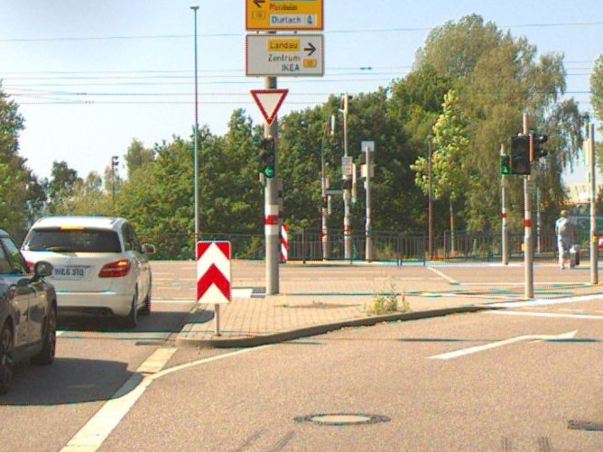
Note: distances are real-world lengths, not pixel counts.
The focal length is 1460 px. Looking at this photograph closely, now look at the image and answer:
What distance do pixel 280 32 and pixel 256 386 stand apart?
17.4 m

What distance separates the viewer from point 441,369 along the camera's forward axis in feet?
50.6

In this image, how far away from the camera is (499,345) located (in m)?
18.3

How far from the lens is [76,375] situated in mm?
14844

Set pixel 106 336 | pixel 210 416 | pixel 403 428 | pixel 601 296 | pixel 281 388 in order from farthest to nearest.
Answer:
1. pixel 601 296
2. pixel 106 336
3. pixel 281 388
4. pixel 210 416
5. pixel 403 428

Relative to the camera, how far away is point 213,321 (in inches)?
829

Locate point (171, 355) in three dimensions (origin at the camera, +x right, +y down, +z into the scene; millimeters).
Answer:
(-1512, 1441, 16988)

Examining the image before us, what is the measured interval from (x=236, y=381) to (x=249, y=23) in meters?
17.1

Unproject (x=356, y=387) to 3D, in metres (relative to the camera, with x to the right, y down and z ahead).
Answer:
(0.51, 1.45, 13.77)

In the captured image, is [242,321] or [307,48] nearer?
[242,321]

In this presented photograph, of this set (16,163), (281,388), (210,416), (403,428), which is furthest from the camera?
(16,163)

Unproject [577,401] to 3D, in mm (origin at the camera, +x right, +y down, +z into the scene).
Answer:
(2371, 1439, 12506)

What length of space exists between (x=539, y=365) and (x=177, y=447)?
266 inches

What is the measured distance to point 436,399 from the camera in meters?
12.7

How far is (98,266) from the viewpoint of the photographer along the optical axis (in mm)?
20452

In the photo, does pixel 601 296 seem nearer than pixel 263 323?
No

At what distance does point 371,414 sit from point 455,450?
2054 millimetres

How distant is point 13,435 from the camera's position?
10699 mm

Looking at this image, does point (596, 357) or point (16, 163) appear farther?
point (16, 163)

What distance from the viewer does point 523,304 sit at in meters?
27.0

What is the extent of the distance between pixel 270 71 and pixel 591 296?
7.95m

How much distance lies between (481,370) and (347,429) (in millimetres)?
4745

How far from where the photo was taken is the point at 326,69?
3291 cm
